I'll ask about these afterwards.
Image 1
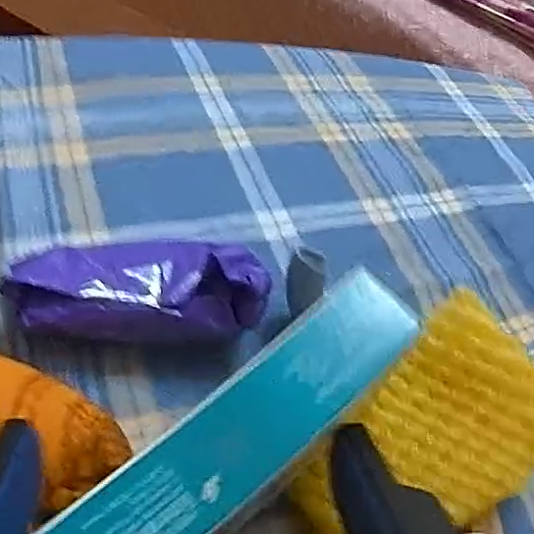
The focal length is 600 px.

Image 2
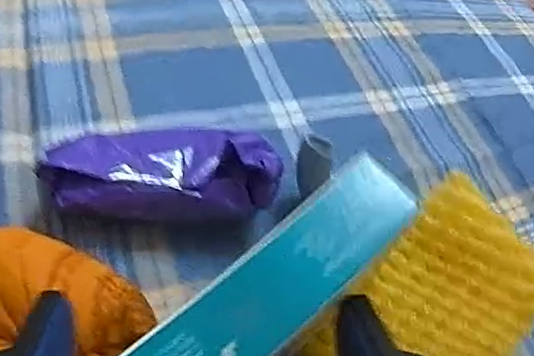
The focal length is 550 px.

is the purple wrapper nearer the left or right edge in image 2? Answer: left
